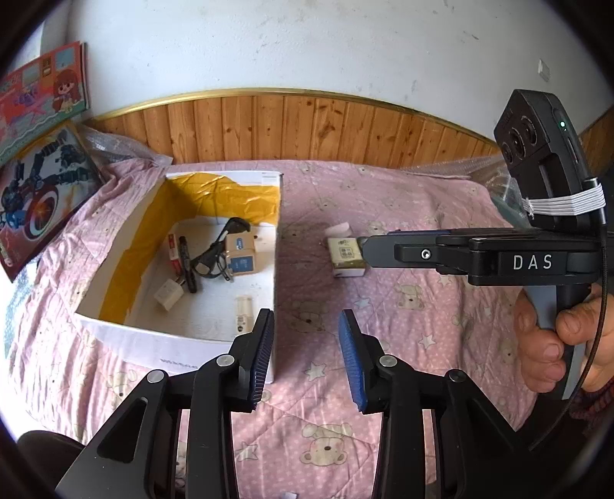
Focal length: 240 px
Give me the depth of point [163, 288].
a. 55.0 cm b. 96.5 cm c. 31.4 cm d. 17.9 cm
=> c
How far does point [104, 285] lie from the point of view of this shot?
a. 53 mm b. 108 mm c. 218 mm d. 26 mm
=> c
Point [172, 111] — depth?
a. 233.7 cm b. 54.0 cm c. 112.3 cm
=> b
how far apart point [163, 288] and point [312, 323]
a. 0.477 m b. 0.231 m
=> b
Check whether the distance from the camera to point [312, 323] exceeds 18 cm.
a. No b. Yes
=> b
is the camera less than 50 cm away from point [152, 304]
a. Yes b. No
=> a
